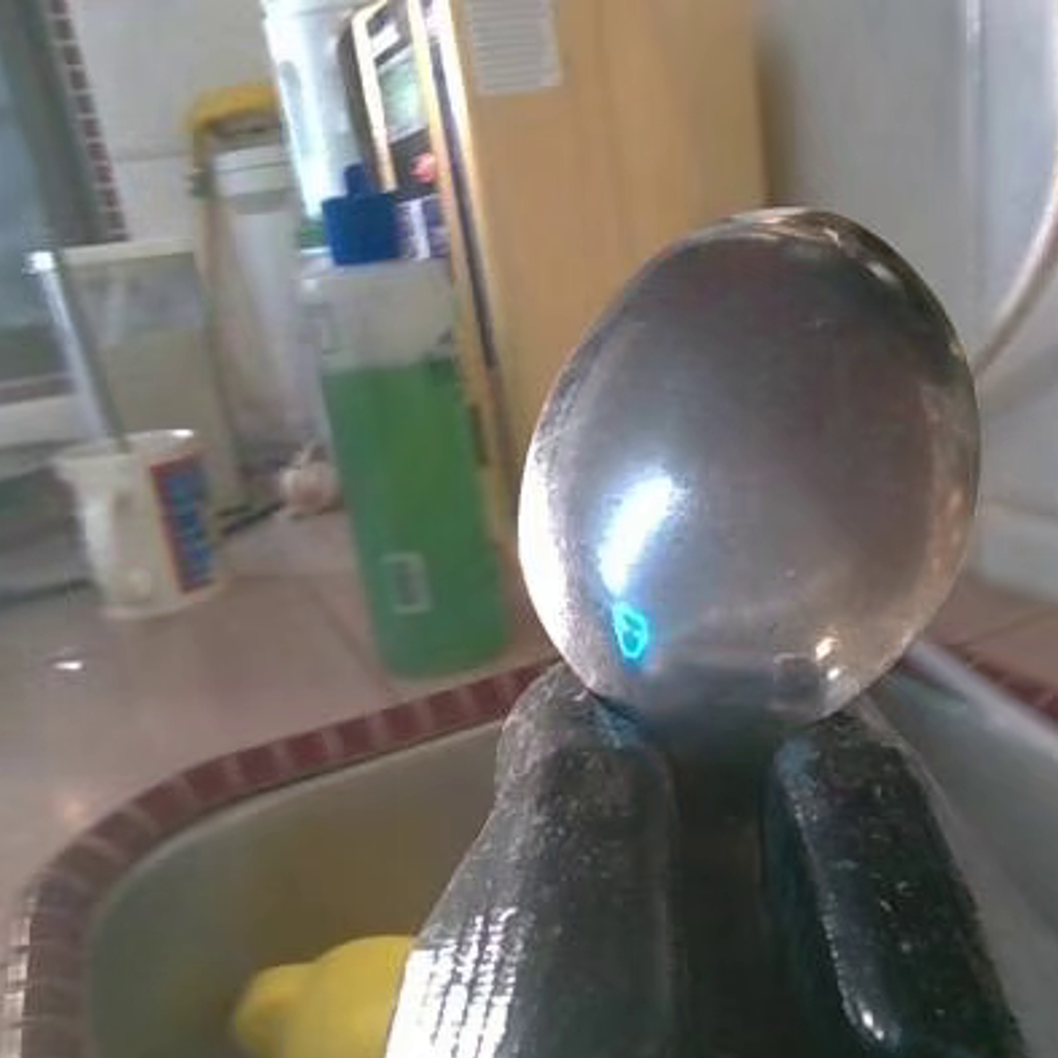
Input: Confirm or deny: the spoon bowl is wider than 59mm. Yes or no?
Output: no
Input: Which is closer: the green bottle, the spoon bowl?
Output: the spoon bowl
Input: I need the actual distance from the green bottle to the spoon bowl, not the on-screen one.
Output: around 371mm
